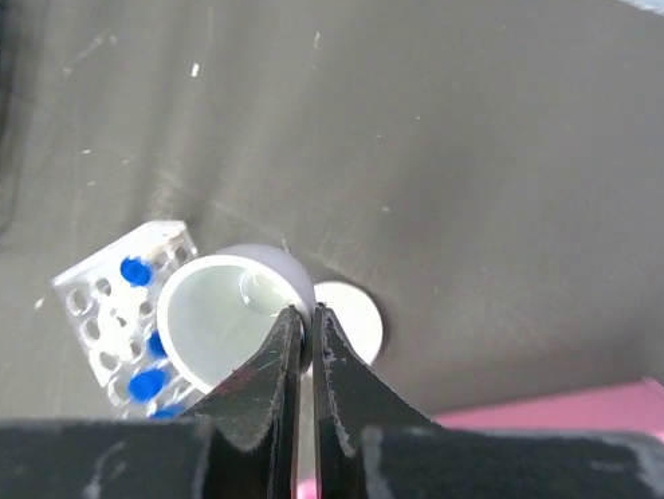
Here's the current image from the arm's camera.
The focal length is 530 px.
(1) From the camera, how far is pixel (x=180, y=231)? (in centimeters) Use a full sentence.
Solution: Pixel (x=180, y=231) appears at a camera distance of 31.3 cm.
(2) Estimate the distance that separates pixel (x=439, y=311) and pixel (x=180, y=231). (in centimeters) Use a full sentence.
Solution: The estimated distance from pixel (x=180, y=231) to pixel (x=439, y=311) is 15.8 cm.
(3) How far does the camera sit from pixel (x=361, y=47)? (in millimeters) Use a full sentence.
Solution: Measured from the camera, pixel (x=361, y=47) is 289 mm away.
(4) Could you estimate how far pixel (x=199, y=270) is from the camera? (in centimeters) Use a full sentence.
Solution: Pixel (x=199, y=270) has a depth from the camera of 14.3 cm.
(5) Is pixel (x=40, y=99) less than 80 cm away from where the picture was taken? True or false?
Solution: True.
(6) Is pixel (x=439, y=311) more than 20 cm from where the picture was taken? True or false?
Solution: True.
